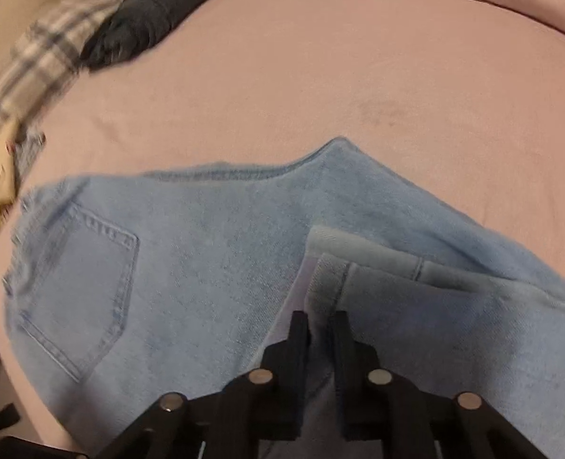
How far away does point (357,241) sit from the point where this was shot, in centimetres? around 12.7 centimetres
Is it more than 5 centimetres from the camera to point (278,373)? yes
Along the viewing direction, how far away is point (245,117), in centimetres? around 20.2 centimetres
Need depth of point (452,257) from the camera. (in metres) around 0.113 metres
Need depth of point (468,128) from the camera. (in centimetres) around 14.9 centimetres
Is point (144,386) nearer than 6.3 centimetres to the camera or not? no
